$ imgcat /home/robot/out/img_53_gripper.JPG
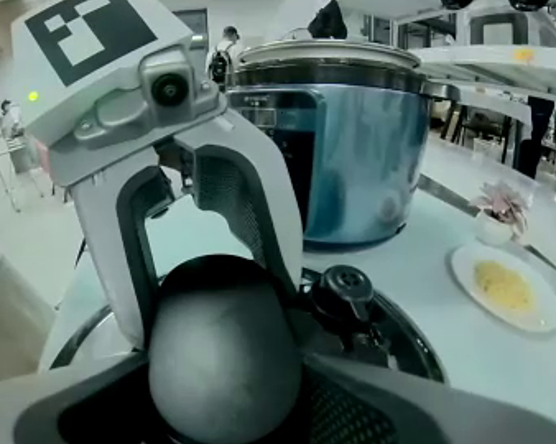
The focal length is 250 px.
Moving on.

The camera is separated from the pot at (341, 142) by 8.4 inches.
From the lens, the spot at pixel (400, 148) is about 9.2 inches away.
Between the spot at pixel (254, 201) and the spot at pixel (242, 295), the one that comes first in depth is the spot at pixel (242, 295).
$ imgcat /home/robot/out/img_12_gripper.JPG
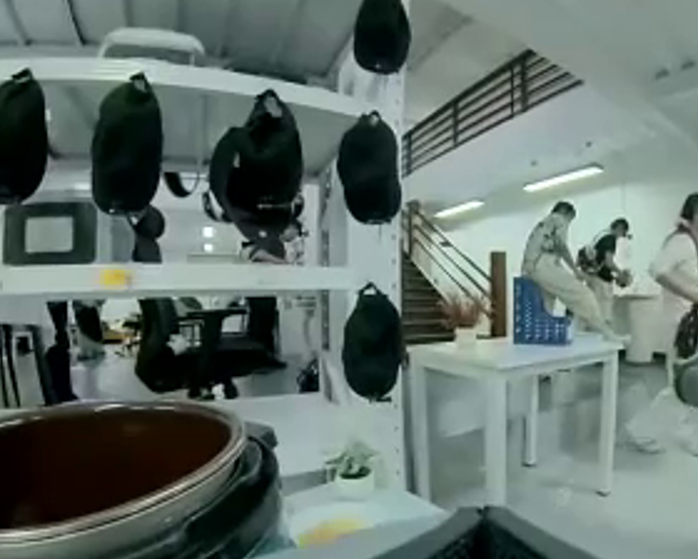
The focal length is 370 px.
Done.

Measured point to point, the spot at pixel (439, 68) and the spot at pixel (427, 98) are 30.1 inches apart.
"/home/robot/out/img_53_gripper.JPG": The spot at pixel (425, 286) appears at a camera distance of 10.1 inches.
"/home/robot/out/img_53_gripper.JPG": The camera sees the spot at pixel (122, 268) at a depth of 3.9 inches.
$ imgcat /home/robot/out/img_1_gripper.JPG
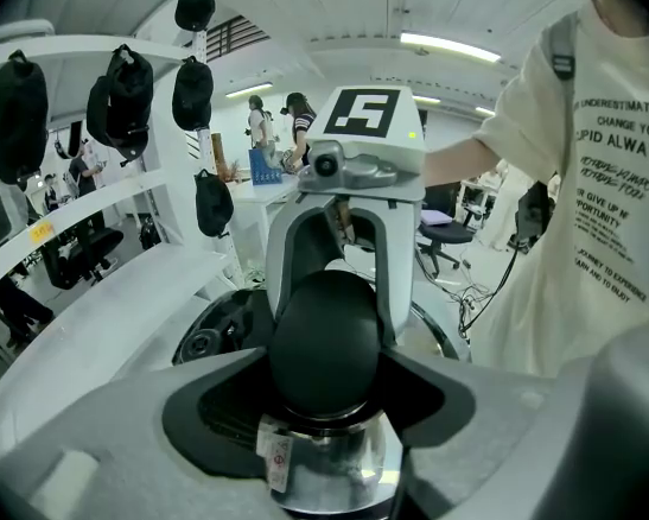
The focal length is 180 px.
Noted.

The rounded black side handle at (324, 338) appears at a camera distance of 3.7 inches.
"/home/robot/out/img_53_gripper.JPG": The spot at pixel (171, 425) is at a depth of 2.6 inches.
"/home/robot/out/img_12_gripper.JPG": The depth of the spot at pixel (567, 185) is 172.3 inches.
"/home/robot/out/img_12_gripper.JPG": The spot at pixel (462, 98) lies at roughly 189.7 inches from the camera.
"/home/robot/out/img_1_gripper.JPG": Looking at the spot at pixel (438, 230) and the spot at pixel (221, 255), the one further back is the spot at pixel (438, 230).
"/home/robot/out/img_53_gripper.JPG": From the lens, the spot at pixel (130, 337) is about 3.6 inches away.
